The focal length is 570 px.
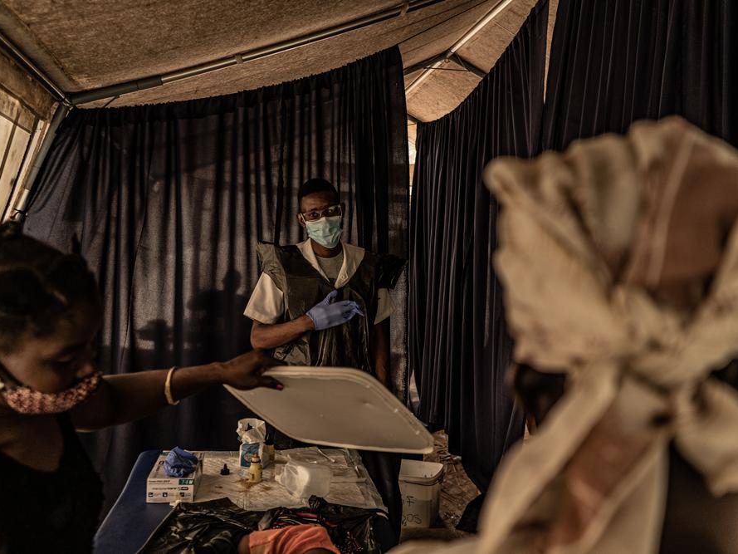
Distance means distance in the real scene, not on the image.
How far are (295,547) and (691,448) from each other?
1524 millimetres

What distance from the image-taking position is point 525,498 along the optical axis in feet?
1.36

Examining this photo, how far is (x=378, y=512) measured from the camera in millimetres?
2101

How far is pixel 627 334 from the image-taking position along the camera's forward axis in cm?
40

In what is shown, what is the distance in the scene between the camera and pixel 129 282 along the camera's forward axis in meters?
3.98

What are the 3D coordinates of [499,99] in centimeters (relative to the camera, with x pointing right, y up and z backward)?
(97, 133, -421)

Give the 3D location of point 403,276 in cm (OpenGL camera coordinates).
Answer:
(21, 1, -350)

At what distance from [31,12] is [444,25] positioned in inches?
100

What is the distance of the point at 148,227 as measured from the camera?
3.99m

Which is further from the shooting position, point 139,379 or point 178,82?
point 178,82

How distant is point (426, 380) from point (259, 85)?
11.8 feet

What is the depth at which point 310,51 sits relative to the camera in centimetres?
327

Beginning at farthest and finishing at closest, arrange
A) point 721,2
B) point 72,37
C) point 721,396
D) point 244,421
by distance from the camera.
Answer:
1. point 244,421
2. point 72,37
3. point 721,2
4. point 721,396

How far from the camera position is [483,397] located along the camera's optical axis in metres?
4.46

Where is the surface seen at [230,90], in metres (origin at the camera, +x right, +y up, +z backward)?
(-0.96, 1.29, -3.96)

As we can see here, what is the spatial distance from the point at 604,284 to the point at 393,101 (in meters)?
3.39

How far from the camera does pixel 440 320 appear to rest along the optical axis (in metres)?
5.59

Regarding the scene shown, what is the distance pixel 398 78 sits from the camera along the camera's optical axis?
142 inches

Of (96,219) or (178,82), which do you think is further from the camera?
(96,219)

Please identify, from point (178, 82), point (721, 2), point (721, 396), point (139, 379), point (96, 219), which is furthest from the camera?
point (96, 219)

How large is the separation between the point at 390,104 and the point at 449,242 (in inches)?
84.7

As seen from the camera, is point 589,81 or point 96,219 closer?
point 589,81

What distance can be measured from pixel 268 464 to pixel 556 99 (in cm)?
229
